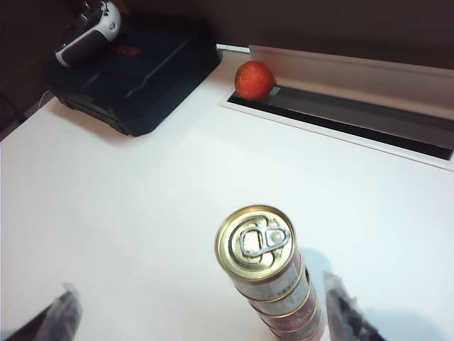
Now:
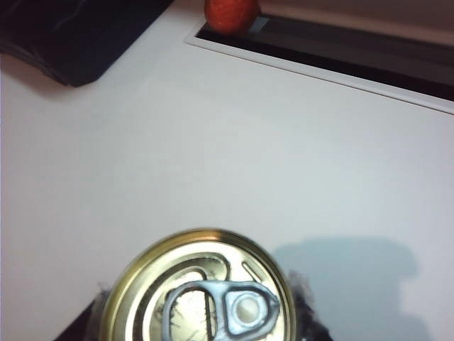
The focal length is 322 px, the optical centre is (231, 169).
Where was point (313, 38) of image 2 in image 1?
[314, 104]
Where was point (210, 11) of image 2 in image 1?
[239, 84]
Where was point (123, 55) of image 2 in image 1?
[171, 114]
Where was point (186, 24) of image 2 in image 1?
[219, 92]
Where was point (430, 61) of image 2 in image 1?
[398, 122]
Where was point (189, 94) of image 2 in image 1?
[223, 143]
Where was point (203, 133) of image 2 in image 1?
[234, 171]
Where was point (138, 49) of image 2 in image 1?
[183, 109]
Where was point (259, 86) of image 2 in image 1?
[275, 138]
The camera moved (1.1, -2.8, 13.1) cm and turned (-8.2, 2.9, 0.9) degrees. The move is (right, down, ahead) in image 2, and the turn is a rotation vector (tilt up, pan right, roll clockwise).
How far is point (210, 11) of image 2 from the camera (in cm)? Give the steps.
Same point in image 1: (239, 84)
Lens distortion: small
Corrected for the turn = (239, 84) rotated by (8.2, -2.9, -0.9) degrees = (221, 32)
Shift in y = 32 - 11 = 21 px
Pixels from centre = 32 - 169 = -137 px
Depth = (focal length · move down - pixels from centre · move ahead) / shift = (322 · (-2.8) - (-137) · 13.1) / 21 = (-901.6 - (-1794.7)) / 21 = 893.1 / 21 = 42.5 cm
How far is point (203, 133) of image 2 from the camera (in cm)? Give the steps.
Same point in image 1: (234, 171)
Lens distortion: small
Corrected for the turn = (234, 171) rotated by (8.2, -2.9, -0.9) degrees = (217, 125)
Shift in x = 217 - 203 = 14 px
Pixels from centre = 217 - 231 = -14 px
Depth = (focal length · move right - pixels from centre · move ahead) / shift = (322 · 1.1 - (-14) · 13.1) / 14 = (354.2 - (-183.4)) / 14 = 537.6 / 14 = 38.4 cm
